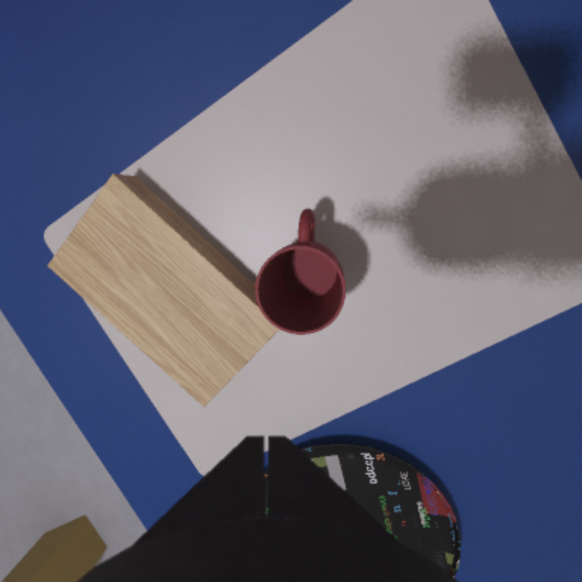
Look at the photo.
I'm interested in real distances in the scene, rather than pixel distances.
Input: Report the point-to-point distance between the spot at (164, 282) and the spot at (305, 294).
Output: approximately 5.4 in
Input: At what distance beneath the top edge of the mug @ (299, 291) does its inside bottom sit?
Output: approximately 3.6 in
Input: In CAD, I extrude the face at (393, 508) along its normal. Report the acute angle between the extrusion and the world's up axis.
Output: approximately 0 deg
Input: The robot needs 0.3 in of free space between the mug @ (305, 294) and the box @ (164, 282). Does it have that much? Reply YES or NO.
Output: YES
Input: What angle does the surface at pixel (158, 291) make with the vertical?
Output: approximately 90 deg
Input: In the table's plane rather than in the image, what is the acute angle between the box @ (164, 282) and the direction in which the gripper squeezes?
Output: approximately 42 deg
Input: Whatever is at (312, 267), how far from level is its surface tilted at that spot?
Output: approximately 0 deg
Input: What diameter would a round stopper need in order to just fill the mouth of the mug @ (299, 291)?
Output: approximately 2.6 in
